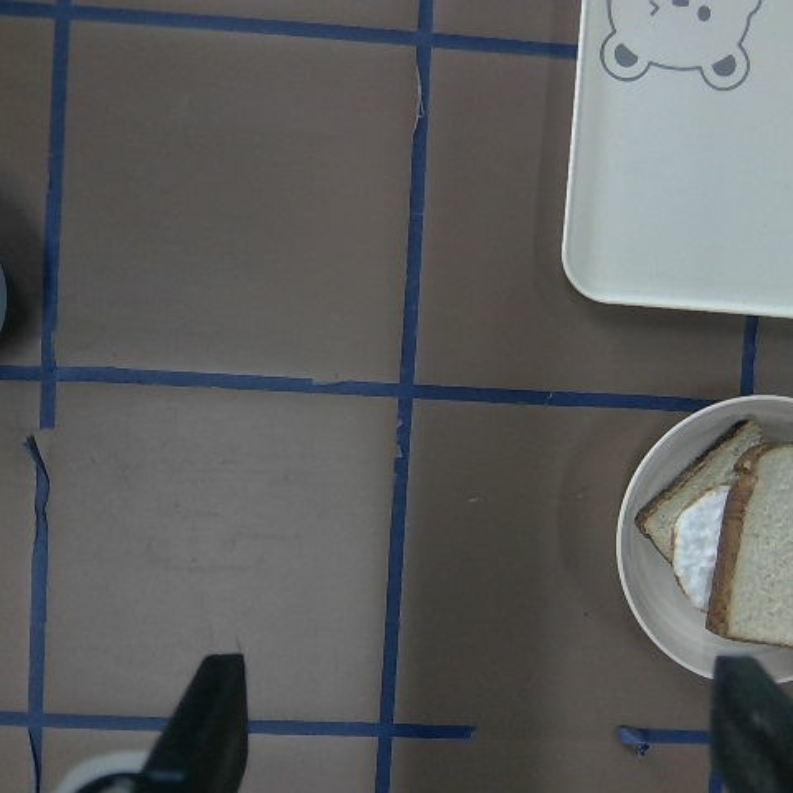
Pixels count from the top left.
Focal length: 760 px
- Give me the side offset to the bread seen at x=790, y=546, measured from the fingertips. [centimetres] Return JSON. Count right as positive.
- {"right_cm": 24}
- How much more must the gripper move forward for its fingers to be level with the bread seen at x=790, y=546? [centimetres] Return JSON.
- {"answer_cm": 34}
